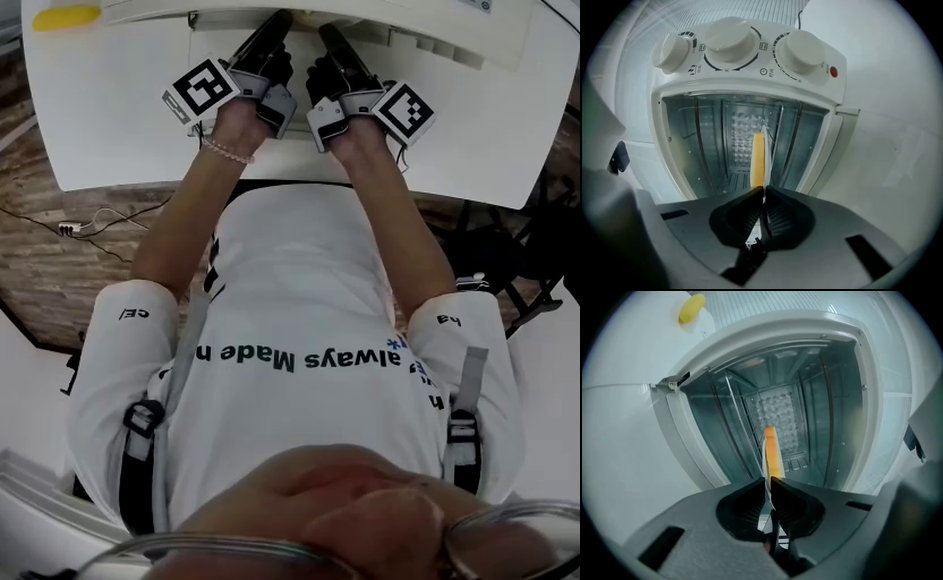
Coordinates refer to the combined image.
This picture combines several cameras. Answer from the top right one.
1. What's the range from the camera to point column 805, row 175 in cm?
15.0
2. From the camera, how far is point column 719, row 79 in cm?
6.8
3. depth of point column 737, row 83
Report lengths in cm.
7.4
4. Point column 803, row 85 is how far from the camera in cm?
7.3
